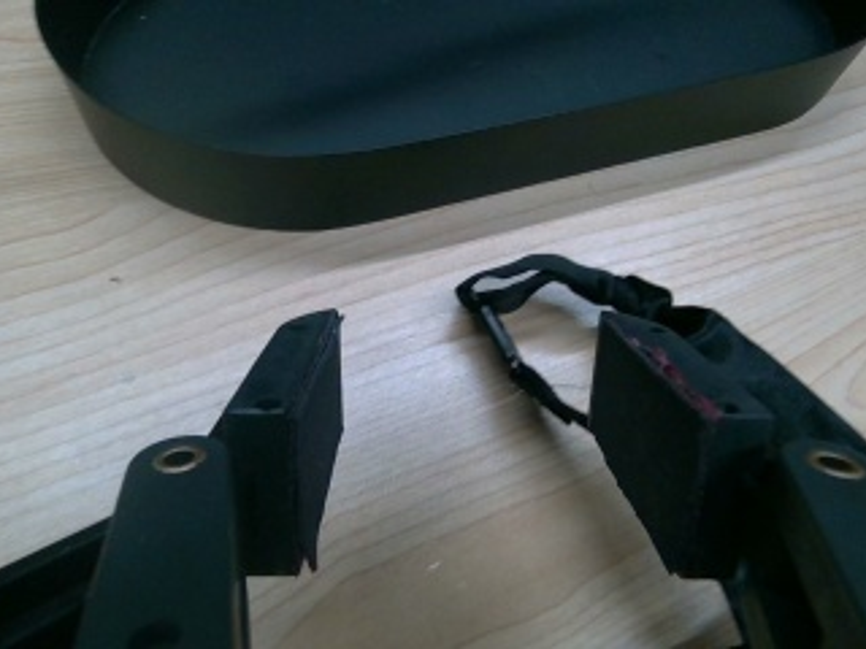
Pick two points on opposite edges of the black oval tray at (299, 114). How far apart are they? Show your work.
True size ≈ 23.4 cm
Edges: (82, 114), (799, 114)
Size in pixels = 799 - 82 = 717 px
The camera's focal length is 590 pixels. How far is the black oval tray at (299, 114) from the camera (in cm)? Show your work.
Depth = focal length · true size / size in pixels = 590 · 23.4 / 717 = 19.3 cm
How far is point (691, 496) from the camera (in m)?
0.073
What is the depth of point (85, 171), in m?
0.177
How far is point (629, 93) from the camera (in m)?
0.212
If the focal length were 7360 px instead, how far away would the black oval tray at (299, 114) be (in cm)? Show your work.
Depth = focal length · true size / size in pixels = 7360 · 23.4 / 717 = 240.2 cm
